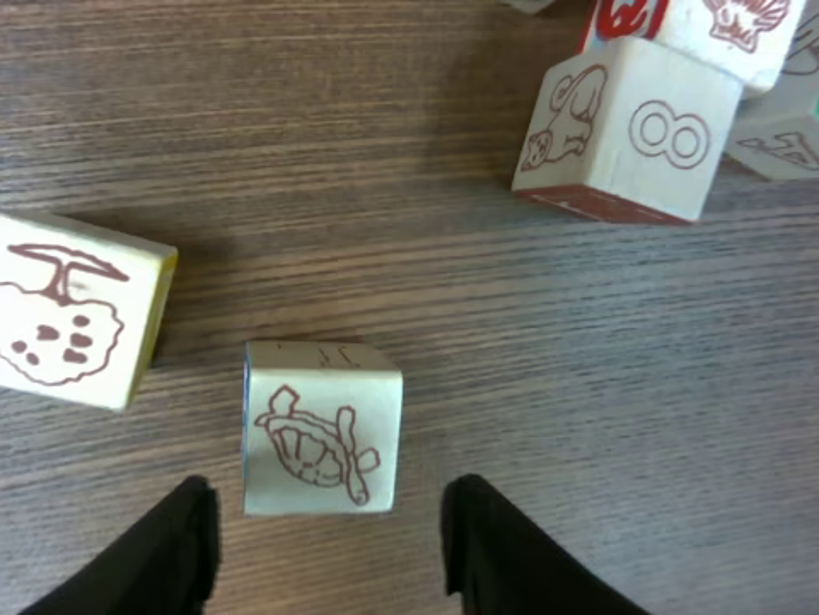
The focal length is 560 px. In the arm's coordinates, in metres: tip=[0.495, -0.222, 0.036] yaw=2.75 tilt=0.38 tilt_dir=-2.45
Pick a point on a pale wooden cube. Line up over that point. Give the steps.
Pale wooden cube: at (321, 386)
Spot straight below the gripper: (320, 468)
Offset right in the picture ≈ 0.000 m
Offset up in the picture ≈ 0.017 m
Picture right, in the arm's axes = (cos(yaw), sin(yaw)) = (cos(2.75), sin(2.75)) = (-0.924, 0.382)
Picture up, in the arm's axes = (-sin(yaw), cos(yaw)) = (-0.382, -0.924)
Move = offset right × picture right + offset up × picture up = 0.000 × (-0.924, 0.382) + 0.017 × (-0.382, -0.924) = (-0.006, -0.016) m
Target = tip + move = (0.495, -0.222) + (-0.006, -0.016) = (0.489, -0.238) m
Length of the move = √((-0.006)² + (-0.016)²) = 0.017 m
Lined up to begin with (within 0.02 m)? 0.017 < 0.02, so yes
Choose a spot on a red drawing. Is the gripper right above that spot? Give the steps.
Red drawing: at (55, 332)
Spot straight below the gripper: (320, 468)
Offset right in the picture ≈ -0.048 m
Offset up in the picture ≈ 0.029 m
Picture right, in the arm's axes = (cos(yaw), sin(yaw)) = (cos(2.75), sin(2.75)) = (-0.924, 0.382)
Picture up, in the arm's axes = (-sin(yaw), cos(yaw)) = (-0.382, -0.924)
Move = offset right × picture right + offset up × picture up = -0.048 × (-0.924, 0.382) + 0.029 × (-0.382, -0.924) = (0.033, -0.045) m
Target = tip + move = (0.495, -0.222) + (0.033, -0.045) = (0.528, -0.267) m
Length of the move = √(0.033² + (-0.045)²) = 0.056 m
Lined up (within 0.02 m)? 0.056 ≥ 0.02, so no
